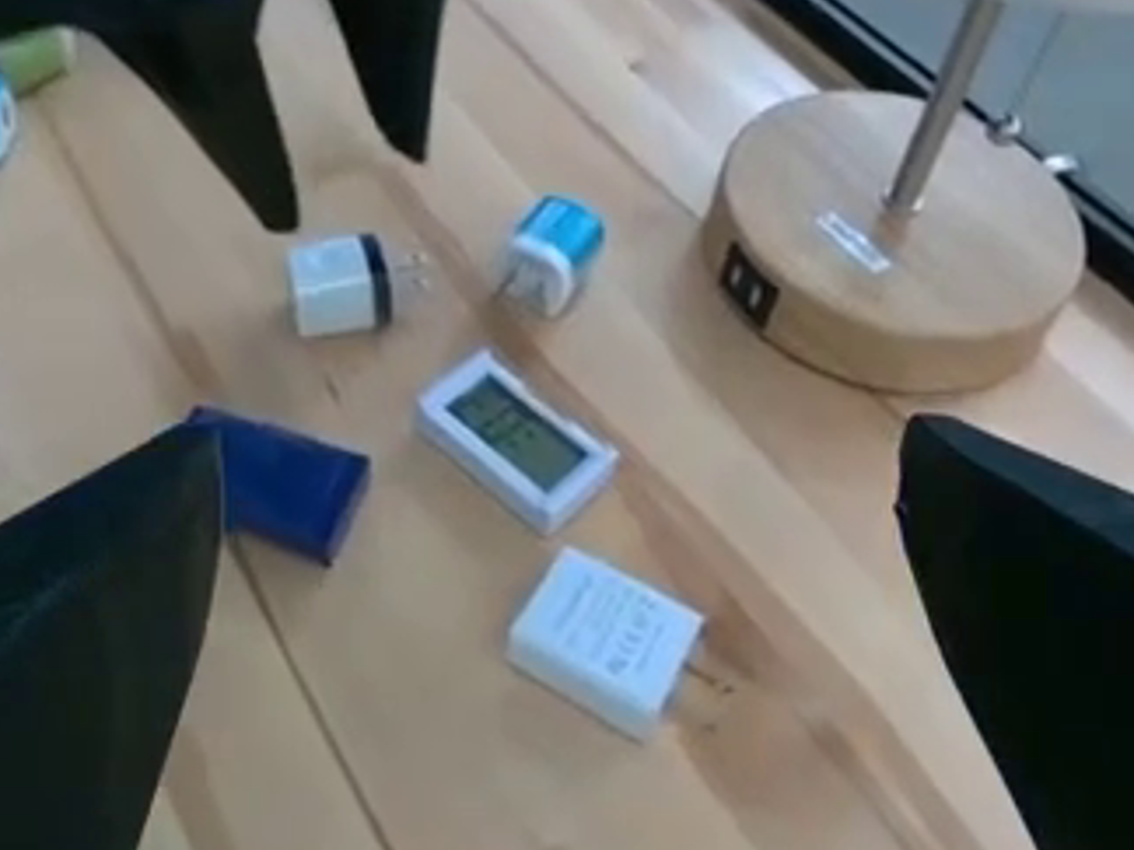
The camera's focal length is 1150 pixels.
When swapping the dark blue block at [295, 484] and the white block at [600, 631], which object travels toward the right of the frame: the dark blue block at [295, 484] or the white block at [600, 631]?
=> the dark blue block
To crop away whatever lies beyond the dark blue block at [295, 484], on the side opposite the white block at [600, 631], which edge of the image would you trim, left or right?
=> left
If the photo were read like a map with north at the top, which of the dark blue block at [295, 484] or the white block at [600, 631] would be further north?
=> the dark blue block
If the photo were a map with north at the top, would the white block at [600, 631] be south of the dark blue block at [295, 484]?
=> yes
